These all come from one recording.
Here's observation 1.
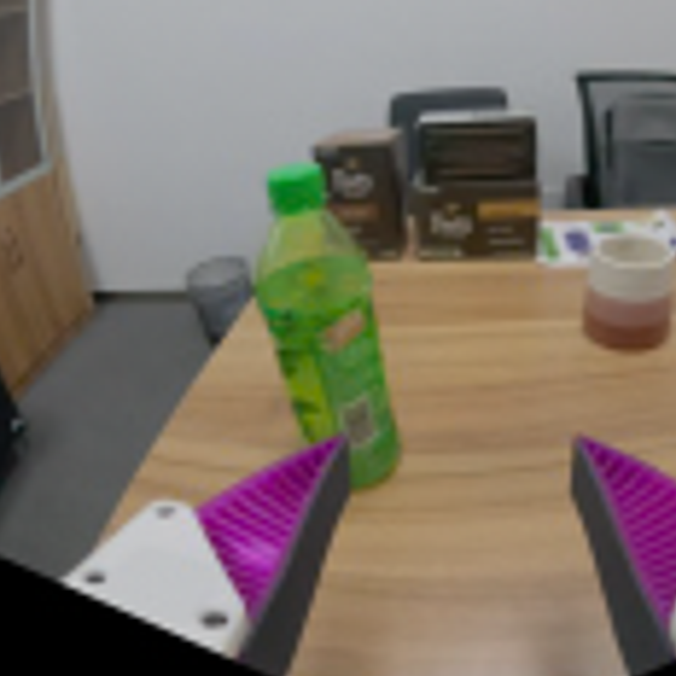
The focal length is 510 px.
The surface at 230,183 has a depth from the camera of 2.0 m.
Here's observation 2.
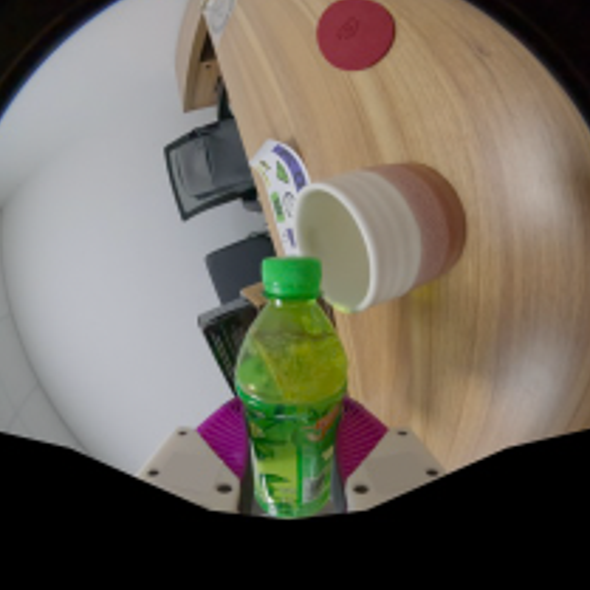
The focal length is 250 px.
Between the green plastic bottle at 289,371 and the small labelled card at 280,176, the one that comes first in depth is the green plastic bottle.
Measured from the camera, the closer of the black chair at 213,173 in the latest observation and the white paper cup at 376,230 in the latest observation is the white paper cup.
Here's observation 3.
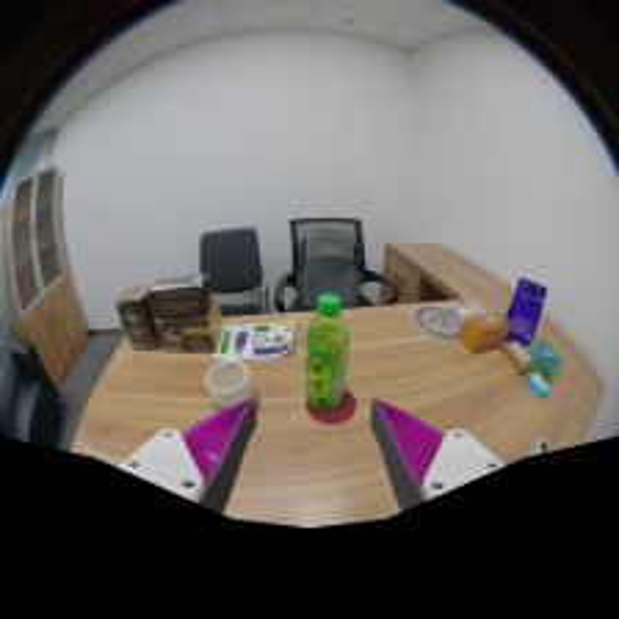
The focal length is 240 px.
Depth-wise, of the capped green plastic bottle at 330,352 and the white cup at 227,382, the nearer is the capped green plastic bottle.
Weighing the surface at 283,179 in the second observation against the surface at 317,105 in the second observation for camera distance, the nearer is the surface at 317,105 in the second observation.
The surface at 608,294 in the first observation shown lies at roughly 0.4 m from the camera.
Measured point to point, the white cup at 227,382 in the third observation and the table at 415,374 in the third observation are 0.4 m apart.
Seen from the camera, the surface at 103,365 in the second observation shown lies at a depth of 1.2 m.
